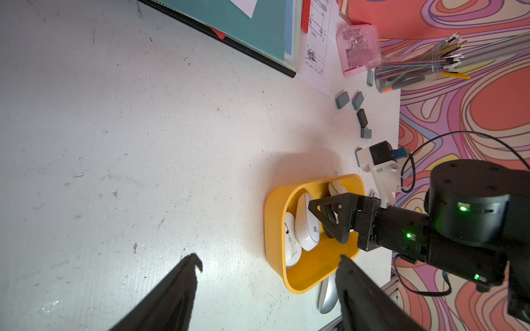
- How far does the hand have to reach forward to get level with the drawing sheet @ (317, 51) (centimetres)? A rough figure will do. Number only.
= 39
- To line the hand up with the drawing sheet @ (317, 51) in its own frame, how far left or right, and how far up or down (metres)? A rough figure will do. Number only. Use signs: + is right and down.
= [+0.11, -0.11]
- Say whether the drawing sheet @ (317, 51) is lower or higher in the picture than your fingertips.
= higher
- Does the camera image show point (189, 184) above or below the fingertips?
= above
